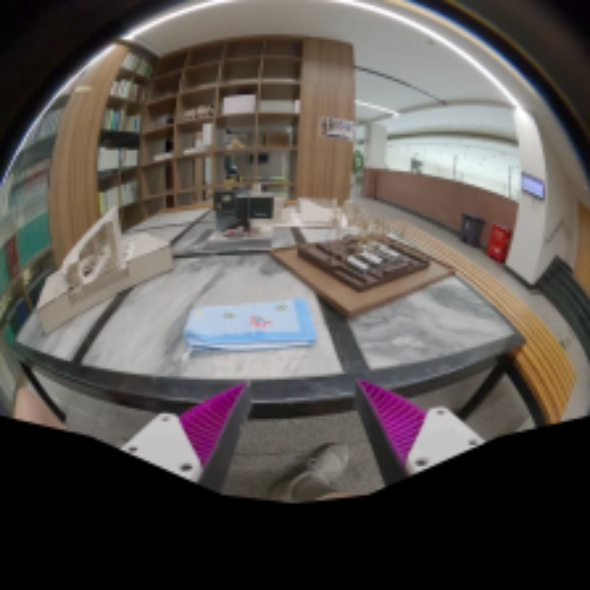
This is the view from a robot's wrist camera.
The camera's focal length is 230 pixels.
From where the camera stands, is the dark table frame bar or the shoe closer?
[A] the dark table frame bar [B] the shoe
A
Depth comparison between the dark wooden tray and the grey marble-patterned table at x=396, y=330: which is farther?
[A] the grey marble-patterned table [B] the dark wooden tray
B
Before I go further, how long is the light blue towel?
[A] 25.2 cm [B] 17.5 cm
A
